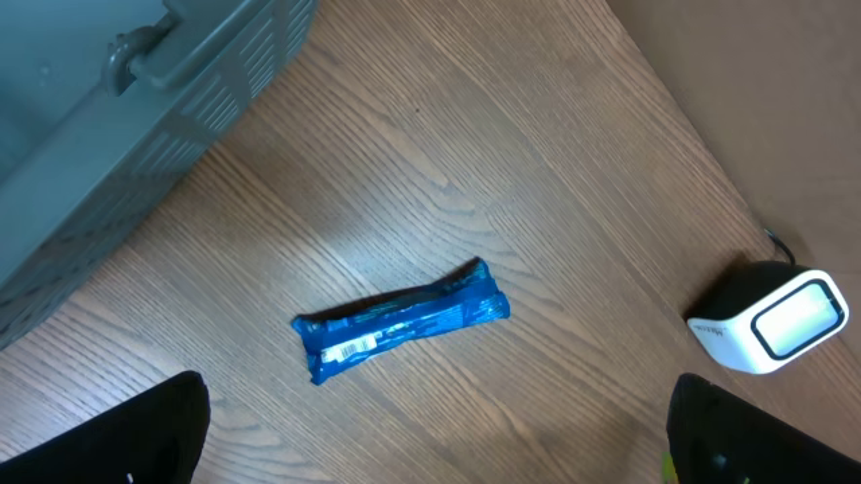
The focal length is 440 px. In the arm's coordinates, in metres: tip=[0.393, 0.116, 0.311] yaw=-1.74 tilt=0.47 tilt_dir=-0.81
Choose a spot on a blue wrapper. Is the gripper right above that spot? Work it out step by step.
Blue wrapper: at (444, 307)
Where the gripper would land: (328, 251)
Gap right in the image ~ 0.101 m
Gap up in the image ~ -0.049 m
Image right, in the arm's axes = (cos(yaw), sin(yaw)) = (cos(-1.74), sin(-1.74)) = (-0.168, -0.986)
Image up, in the arm's axes = (-sin(yaw), cos(yaw)) = (0.986, -0.168)
Move = gap right * image right + gap up * image up = 0.101 * (-0.168, -0.986) + (-0.049) * (0.986, -0.168) = (-0.065, -0.091) m
New position = tip + move = (0.393, 0.116) + (-0.065, -0.091) = (0.328, 0.025) m
Length of the move = sqrt((-0.065)**2 + (-0.091)**2) = 0.112 m
Lined up (within 0.02 m)? 0.112 >= 0.02, so no
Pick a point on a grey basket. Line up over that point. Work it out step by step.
Grey basket: at (97, 159)
Where the gripper would land: (328, 251)
Gap right in the image ~ -0.098 m
Gap up in the image ~ 0.058 m
Image right, in the arm's axes = (cos(yaw), sin(yaw)) = (cos(-1.74), sin(-1.74)) = (-0.168, -0.986)
Image up, in the arm's axes = (-sin(yaw), cos(yaw)) = (0.986, -0.168)
Move = gap right * image right + gap up * image up = -0.098 * (-0.168, -0.986) + 0.058 * (0.986, -0.168) = (0.074, 0.087) m
New position = tip + move = (0.393, 0.116) + (0.074, 0.087) = (0.467, 0.203) m
Length of the move = sqrt(0.074**2 + 0.087**2) = 0.114 m
Lined up to begin with (within 0.02 m)? 0.114 >= 0.02, so no
